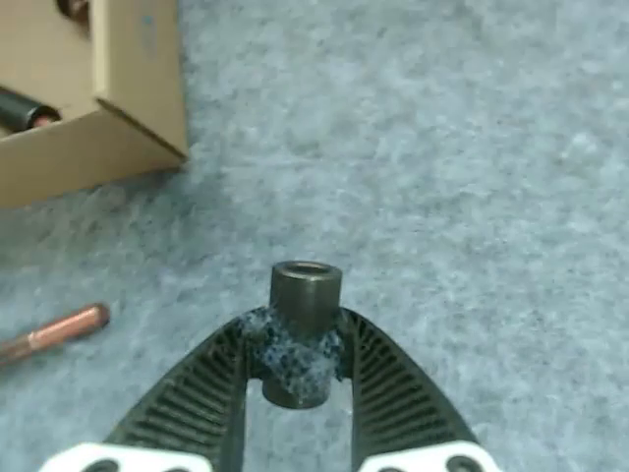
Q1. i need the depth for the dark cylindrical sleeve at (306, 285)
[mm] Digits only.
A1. 104

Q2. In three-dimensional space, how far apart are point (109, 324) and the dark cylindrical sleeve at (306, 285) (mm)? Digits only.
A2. 117

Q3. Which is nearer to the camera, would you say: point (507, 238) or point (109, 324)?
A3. point (507, 238)

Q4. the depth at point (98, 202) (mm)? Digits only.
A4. 194

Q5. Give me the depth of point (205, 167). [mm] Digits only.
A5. 185

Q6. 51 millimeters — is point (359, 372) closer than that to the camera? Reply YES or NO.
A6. NO

